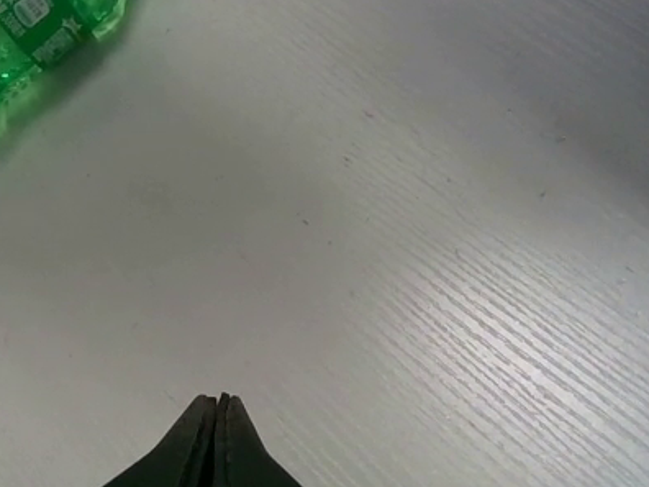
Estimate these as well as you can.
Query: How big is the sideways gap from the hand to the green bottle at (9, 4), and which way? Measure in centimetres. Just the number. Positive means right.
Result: -9.8
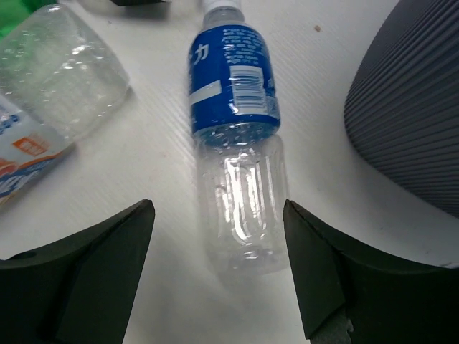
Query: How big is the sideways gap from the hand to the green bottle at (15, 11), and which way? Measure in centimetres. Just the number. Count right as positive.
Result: -15.5
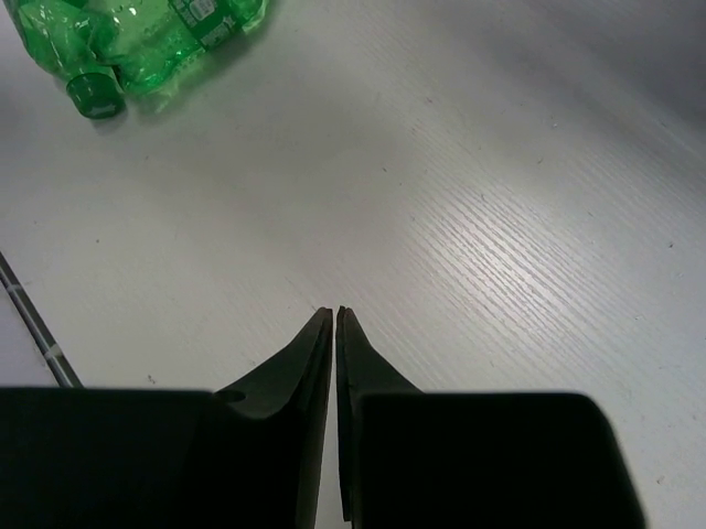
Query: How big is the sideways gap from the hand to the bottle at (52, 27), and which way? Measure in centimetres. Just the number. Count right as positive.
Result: -20.0
